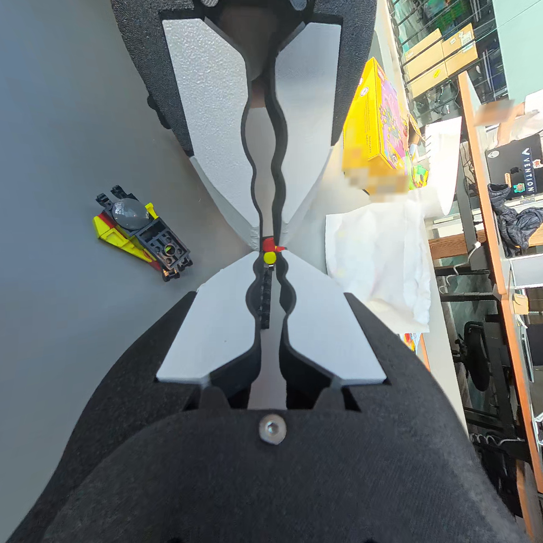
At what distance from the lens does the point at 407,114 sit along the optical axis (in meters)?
0.351

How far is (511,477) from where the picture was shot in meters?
1.577

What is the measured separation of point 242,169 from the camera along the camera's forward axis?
0.100 metres

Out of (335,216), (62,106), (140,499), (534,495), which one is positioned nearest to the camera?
(140,499)

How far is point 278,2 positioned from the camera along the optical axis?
0.084 meters

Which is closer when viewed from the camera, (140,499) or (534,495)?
(140,499)

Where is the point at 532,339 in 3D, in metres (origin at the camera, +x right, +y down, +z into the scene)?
(2.376, 0.619, 2.073)

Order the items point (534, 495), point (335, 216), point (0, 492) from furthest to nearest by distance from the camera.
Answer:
point (534, 495) → point (335, 216) → point (0, 492)

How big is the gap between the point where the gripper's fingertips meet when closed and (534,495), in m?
2.879

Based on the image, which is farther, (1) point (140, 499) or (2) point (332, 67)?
(2) point (332, 67)

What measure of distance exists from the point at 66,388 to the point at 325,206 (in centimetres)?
25.1

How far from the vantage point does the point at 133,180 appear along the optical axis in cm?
13.0

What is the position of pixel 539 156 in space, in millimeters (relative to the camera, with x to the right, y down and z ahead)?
(1427, -613, 1214)

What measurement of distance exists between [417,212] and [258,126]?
0.154m

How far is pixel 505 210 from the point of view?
1392 millimetres

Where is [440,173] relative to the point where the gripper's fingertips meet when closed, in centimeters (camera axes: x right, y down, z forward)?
(16.1, -8.2, 7.2)

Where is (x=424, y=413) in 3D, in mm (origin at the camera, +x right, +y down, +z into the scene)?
(38, 35, 56)

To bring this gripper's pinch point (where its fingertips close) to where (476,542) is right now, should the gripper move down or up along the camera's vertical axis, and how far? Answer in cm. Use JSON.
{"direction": "down", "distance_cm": 5.3}

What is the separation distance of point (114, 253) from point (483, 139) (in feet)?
6.660

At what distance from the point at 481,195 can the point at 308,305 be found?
1658 millimetres

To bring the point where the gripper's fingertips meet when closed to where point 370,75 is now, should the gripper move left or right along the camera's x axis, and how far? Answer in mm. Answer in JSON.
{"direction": "right", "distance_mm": 122}

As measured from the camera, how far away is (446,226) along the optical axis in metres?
3.121

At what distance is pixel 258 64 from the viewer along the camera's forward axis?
0.344ft

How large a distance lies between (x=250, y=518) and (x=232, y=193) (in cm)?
10.2

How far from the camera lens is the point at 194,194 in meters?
0.154

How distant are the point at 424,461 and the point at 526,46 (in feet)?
13.725

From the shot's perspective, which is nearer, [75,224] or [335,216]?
[75,224]
